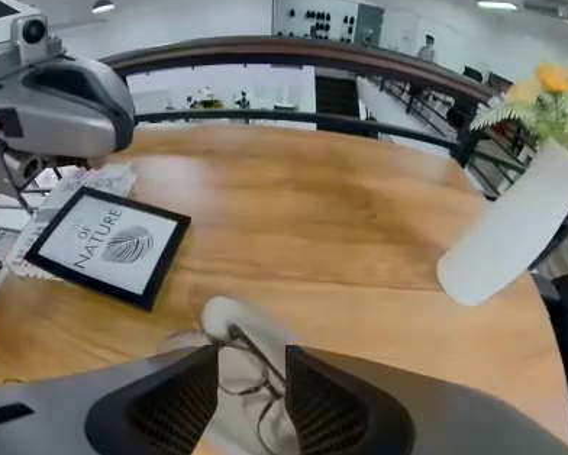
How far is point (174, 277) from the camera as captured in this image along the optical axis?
10.41 inches

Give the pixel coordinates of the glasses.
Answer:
(257, 377)

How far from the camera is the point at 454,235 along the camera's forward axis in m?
0.40

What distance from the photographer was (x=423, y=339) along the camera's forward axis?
0.26 metres

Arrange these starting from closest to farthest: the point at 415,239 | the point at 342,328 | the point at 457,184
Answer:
the point at 342,328 → the point at 415,239 → the point at 457,184

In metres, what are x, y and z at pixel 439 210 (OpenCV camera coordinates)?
(0.351, -0.039, 0.449)

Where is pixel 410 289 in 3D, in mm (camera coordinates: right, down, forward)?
(194, 91, 308)

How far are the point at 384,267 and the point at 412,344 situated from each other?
0.12 meters

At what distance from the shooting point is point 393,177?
51.2cm

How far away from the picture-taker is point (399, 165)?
55.6 centimetres

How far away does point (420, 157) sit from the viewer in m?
0.62

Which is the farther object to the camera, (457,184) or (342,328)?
(457,184)

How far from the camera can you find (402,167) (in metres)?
0.56

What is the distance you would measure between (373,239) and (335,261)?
0.293 ft

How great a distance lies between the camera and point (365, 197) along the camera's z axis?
441 mm

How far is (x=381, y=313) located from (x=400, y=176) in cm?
38.0

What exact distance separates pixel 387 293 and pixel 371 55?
64.0cm
